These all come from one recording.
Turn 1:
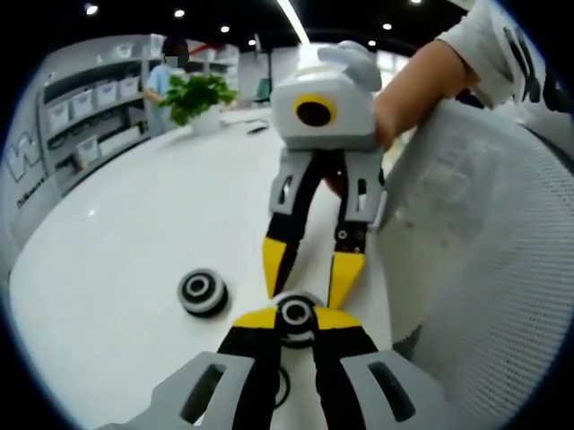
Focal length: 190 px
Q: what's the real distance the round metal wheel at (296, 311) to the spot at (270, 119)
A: Around 99.9 centimeters
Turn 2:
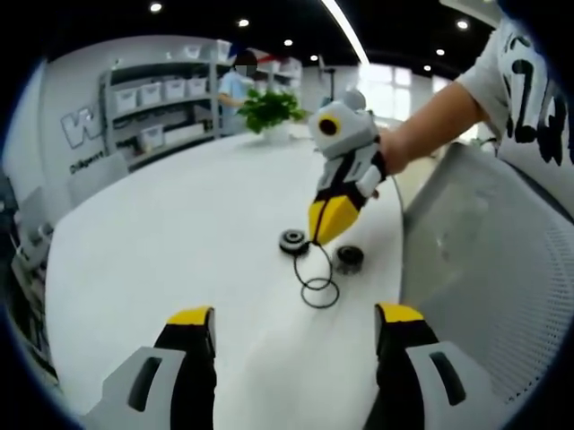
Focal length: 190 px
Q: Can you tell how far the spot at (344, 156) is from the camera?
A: Around 22.9 centimeters
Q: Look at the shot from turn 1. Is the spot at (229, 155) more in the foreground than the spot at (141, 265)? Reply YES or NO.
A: NO
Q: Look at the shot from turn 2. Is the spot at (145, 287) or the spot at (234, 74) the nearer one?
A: The spot at (145, 287)
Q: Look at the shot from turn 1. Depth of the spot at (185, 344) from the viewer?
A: Around 11.0 centimeters
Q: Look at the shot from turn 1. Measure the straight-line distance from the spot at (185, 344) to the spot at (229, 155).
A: Around 43.0 centimeters
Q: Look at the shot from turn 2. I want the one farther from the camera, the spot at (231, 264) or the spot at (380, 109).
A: The spot at (380, 109)
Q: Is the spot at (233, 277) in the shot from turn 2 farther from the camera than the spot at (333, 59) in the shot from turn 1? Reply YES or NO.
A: YES
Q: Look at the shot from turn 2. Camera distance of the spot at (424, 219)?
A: Around 29.8 centimeters
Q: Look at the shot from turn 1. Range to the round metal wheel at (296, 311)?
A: Around 12.7 centimeters
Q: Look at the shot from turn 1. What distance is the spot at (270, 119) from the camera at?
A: Around 91.3 centimeters
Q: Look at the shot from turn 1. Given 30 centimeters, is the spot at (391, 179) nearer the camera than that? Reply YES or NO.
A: YES
